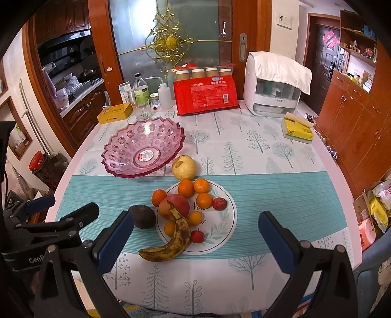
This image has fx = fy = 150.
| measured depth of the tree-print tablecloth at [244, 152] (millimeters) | 484 |
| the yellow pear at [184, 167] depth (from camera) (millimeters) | 382 |
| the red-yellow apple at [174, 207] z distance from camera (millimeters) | 293 |
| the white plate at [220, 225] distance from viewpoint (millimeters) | 335 |
